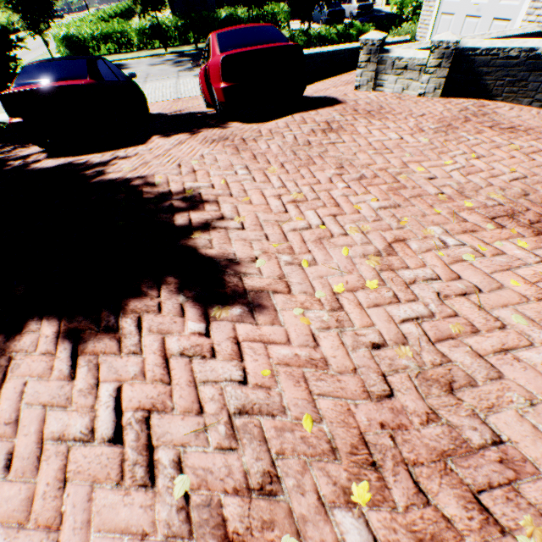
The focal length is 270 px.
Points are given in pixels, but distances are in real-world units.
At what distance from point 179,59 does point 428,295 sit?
23877mm

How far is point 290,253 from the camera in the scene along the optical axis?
2.66m

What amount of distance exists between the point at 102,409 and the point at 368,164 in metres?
3.92

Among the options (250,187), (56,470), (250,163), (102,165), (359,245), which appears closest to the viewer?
(56,470)

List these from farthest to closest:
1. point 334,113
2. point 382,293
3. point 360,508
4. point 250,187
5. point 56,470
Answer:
point 334,113
point 250,187
point 382,293
point 56,470
point 360,508

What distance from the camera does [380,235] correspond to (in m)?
2.73

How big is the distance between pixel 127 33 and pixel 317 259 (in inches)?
1153

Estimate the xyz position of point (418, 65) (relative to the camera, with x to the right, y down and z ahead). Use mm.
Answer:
(2803, -3896, 5141)

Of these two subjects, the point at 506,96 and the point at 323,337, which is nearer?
the point at 323,337

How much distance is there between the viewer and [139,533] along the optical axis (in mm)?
1370

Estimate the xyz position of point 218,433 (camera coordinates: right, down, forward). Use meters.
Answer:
(-0.32, 0.98, 1.65)

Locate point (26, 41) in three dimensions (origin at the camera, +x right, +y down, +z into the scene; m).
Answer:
(-31.78, -29.91, 35.25)

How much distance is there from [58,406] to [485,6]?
1278 cm

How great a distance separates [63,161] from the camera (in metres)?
5.31

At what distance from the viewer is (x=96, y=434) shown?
1.69 metres

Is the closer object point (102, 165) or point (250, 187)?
point (250, 187)

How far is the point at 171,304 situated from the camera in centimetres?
234

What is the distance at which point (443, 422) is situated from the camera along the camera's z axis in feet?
5.24

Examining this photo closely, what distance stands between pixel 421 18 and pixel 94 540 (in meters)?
14.9

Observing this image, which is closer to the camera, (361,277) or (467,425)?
(467,425)

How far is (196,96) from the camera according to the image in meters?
12.6

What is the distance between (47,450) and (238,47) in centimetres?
653

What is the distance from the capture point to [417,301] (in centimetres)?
217
